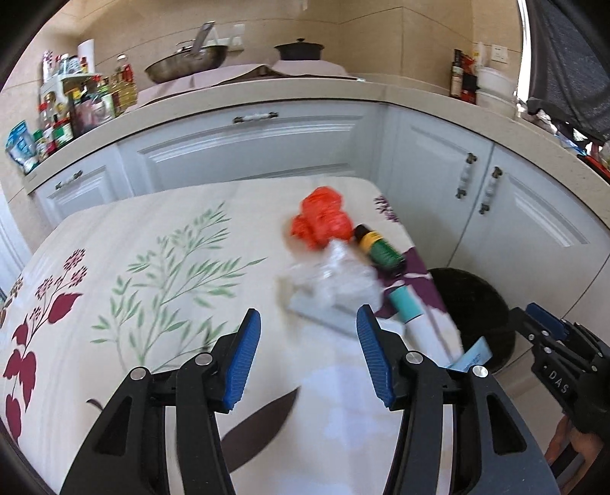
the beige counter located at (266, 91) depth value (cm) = 47.1
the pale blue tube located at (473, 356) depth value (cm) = 13.8
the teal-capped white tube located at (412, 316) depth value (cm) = 17.1
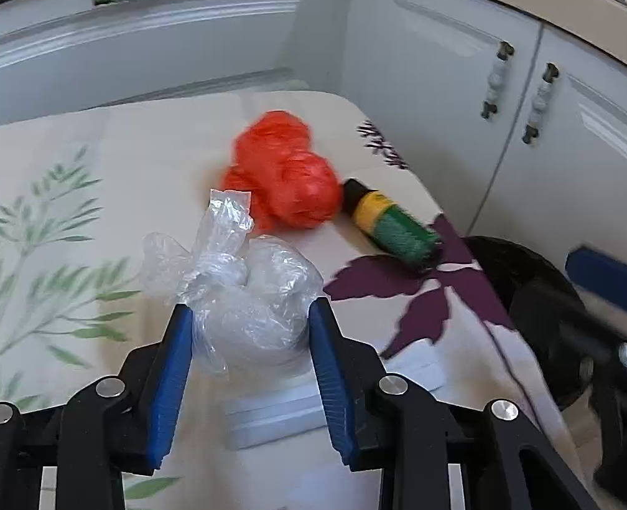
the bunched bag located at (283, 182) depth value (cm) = 18.6
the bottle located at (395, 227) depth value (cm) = 19.6
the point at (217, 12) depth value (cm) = 51.0
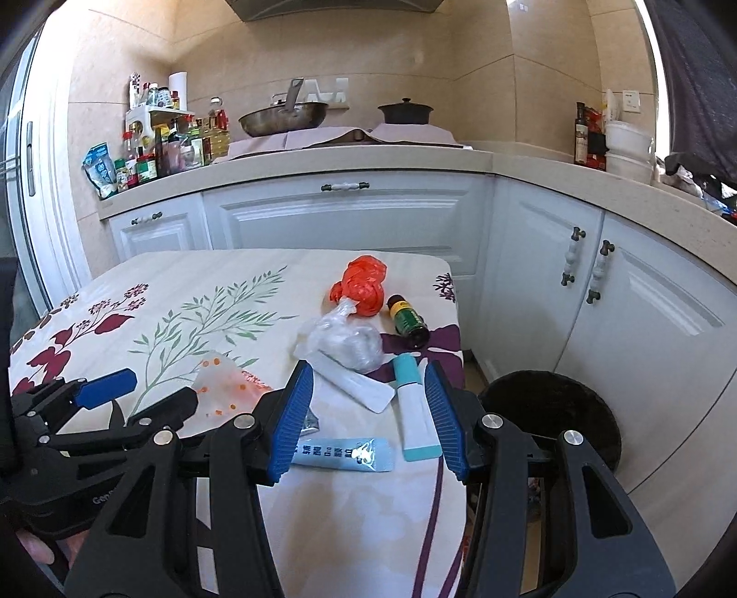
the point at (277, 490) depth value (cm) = 13.3
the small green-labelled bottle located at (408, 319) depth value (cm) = 24.9
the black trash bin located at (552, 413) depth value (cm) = 42.4
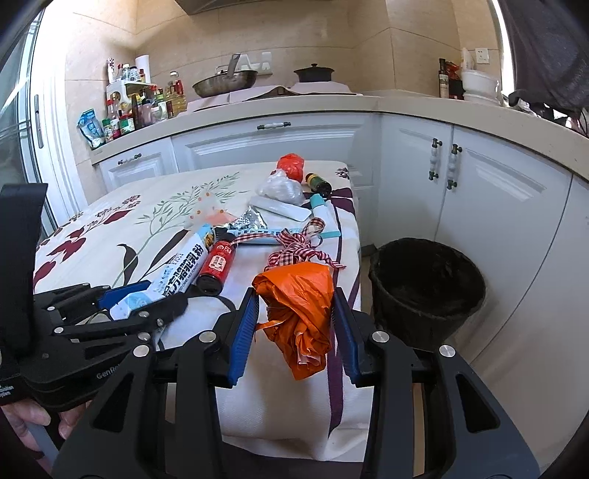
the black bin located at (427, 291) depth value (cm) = 52.0
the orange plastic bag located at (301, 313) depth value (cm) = 10.1
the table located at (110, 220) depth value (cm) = 34.8
